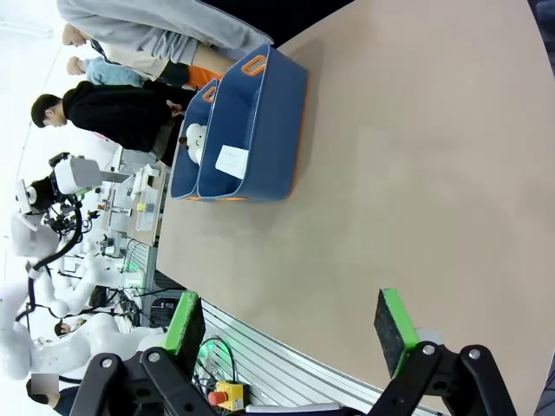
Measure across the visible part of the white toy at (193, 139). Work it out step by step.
Actual size ≈ 9.3 cm
Edges: (190, 159), (197, 124)
Apparent size = √((197 − 190)² + (159 − 124)²) = 36 px
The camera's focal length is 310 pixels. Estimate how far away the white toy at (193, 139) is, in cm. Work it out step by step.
Distance = focal length × actual size ÷ apparent size = 310 × 9.3 ÷ 36 = 80.1 cm
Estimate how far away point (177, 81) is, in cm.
164.5
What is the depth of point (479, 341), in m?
0.237
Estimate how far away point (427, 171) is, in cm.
32.3
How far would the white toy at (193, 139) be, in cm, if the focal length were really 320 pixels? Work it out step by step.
Distance = focal length × actual size ÷ apparent size = 320 × 9.3 ÷ 36 = 82.7 cm
